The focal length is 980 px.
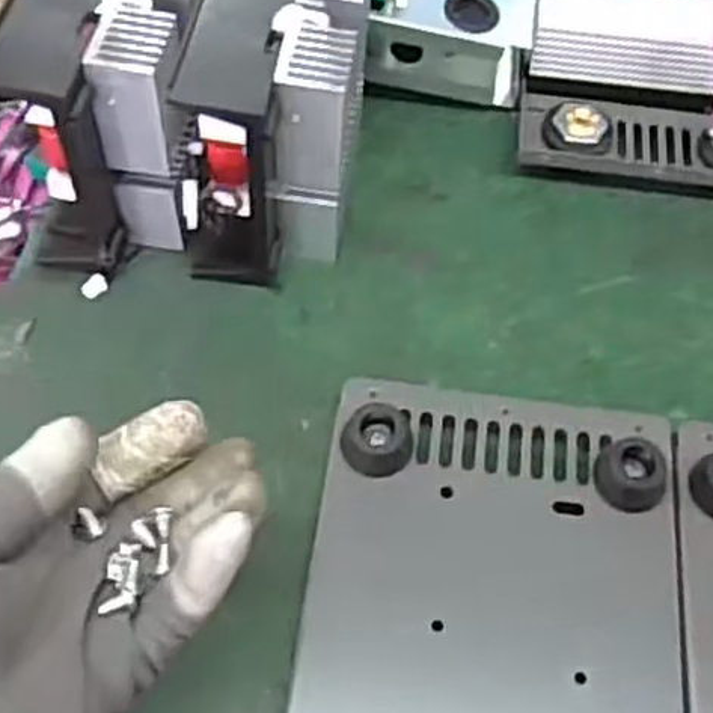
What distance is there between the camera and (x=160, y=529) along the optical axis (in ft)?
1.141

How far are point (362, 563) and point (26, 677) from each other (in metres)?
0.149

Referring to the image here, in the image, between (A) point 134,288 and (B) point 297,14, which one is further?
(A) point 134,288

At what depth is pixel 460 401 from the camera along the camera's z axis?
1.453 feet

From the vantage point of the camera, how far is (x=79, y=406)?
0.453 m

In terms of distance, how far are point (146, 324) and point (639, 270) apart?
251 mm

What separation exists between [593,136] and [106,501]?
0.316 m

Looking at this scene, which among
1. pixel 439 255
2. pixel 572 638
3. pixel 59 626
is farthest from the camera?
pixel 439 255

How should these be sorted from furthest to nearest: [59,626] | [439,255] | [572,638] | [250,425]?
[439,255]
[250,425]
[572,638]
[59,626]

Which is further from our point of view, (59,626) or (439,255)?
(439,255)

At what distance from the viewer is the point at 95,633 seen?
316mm

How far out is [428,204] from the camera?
20.54 inches

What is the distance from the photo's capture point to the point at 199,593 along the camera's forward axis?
32.0cm

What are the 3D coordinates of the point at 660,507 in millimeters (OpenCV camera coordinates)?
(130, 64, 417)

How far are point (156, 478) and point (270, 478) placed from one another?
0.086 meters

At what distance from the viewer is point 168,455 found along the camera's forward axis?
0.354m

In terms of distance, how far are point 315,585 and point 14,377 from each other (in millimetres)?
172

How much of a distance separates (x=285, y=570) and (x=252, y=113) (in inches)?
7.37

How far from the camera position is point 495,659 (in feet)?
1.273

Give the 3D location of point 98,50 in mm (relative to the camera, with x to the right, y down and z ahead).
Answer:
(-105, -126, 400)

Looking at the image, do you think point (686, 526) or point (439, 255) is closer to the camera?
point (686, 526)

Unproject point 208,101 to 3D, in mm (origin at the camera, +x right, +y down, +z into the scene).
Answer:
(-59, -102, 389)

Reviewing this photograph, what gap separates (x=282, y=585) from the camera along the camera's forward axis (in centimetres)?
41.2
